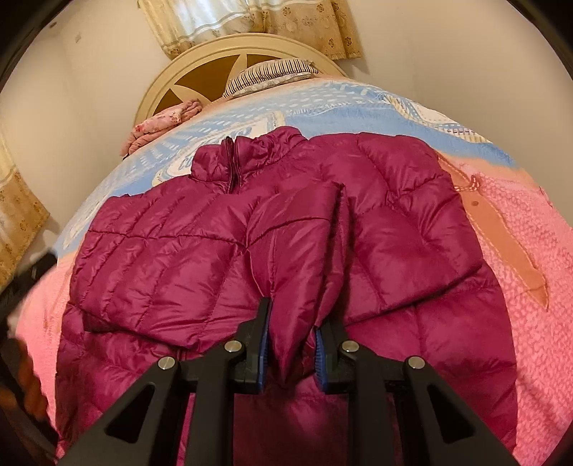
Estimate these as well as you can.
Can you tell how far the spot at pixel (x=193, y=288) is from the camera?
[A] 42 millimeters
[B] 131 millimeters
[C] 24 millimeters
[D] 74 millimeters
B
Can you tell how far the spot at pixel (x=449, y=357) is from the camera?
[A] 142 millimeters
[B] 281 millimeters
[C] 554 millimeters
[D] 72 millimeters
D
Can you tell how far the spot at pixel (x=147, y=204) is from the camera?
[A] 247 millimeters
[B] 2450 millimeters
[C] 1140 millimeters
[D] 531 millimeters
A
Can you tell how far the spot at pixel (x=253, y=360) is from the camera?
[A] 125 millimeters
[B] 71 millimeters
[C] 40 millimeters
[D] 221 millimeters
B
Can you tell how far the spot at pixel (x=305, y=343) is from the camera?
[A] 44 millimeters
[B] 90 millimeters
B
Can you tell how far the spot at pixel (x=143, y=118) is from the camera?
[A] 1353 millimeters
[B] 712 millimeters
A
